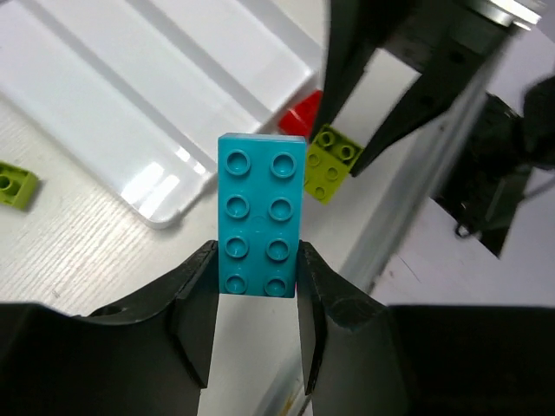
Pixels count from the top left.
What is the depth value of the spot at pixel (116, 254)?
The camera is 11.8 in from the spot at pixel (116, 254).

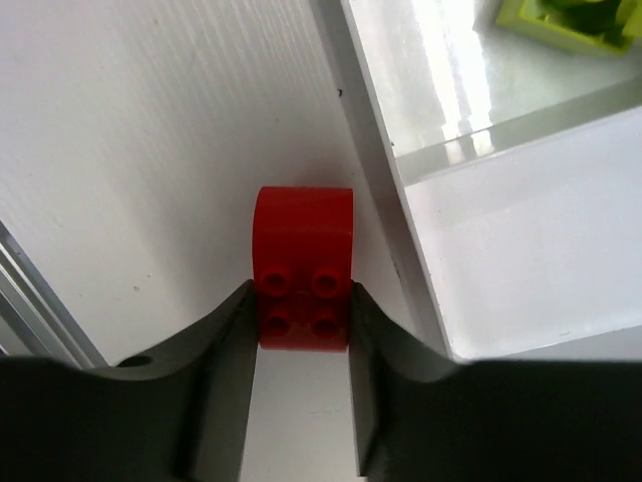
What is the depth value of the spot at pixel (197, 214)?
The camera is 6.4 in from the spot at pixel (197, 214).

